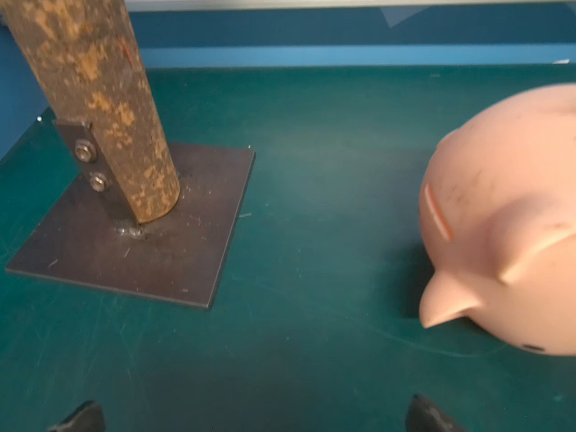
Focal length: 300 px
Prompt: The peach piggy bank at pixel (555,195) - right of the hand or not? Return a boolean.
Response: True

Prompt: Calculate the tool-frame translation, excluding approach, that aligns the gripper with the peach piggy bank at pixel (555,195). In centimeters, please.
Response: Go 10.2cm right and 4.9cm up.

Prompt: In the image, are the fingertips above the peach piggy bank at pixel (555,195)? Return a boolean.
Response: False.

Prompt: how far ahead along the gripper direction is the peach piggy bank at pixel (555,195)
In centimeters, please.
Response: 3.2cm ahead.

